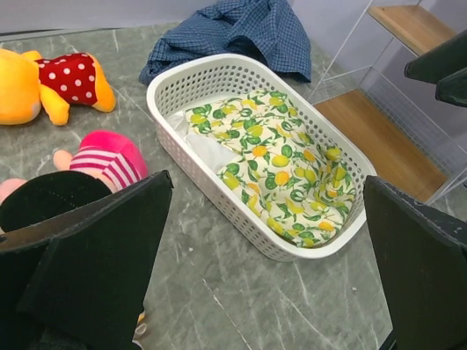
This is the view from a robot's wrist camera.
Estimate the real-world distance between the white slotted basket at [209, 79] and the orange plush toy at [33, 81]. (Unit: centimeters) Roughly 25.0 cm.
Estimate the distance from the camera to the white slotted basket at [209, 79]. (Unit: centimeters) Looks like 59.1 cm.
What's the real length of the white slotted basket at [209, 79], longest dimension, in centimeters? About 35.5 cm.
